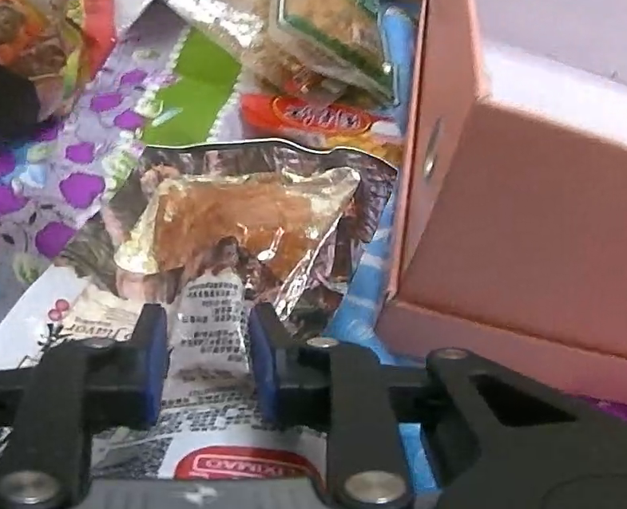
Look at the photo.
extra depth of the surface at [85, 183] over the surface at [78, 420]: 19.2 cm
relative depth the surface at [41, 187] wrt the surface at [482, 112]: 9.7 cm
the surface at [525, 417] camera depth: 8.3 cm
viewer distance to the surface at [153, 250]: 16.3 cm
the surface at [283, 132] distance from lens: 31.0 cm
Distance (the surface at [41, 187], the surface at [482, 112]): 19.9 cm
